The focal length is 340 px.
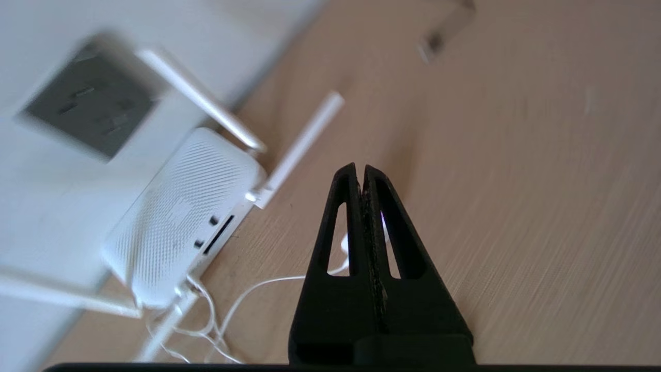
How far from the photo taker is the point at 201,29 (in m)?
0.37

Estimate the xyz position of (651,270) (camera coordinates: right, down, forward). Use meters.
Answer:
(0.274, 0.069, 0.282)

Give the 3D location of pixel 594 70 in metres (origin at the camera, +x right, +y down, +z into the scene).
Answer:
(0.275, -0.122, 0.344)

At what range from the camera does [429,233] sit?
33.9cm

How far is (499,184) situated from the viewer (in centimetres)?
33.5

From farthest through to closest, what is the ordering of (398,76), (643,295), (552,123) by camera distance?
(398,76) → (552,123) → (643,295)

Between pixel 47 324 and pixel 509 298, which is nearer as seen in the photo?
pixel 509 298

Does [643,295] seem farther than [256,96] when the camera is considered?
No

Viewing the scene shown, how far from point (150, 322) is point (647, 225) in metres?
0.51

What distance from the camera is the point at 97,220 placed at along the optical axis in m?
0.40

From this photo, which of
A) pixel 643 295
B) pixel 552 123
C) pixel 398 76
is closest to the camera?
pixel 643 295

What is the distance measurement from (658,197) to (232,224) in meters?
0.41

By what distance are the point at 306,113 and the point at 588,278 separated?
33.4cm

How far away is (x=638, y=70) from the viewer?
0.33m

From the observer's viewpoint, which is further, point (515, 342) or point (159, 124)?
point (159, 124)

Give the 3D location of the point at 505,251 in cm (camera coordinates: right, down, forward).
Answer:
(16.7, 5.8, 31.5)

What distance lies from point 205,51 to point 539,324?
1.435 feet

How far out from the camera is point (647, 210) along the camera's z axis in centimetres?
29.5

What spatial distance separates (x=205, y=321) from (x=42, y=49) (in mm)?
295

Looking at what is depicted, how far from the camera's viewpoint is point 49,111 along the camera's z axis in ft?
0.97

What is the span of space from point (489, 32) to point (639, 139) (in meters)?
0.19

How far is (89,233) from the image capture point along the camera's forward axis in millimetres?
395

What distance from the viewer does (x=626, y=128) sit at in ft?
1.04
